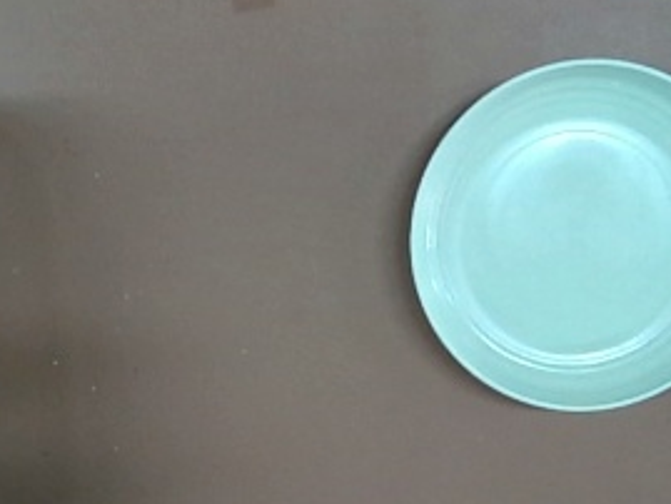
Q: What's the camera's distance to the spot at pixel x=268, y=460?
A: approximately 23.3 inches
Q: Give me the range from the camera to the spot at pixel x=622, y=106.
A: approximately 21.9 inches
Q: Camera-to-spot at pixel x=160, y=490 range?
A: approximately 23.4 inches
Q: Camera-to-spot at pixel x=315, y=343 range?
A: approximately 23.0 inches
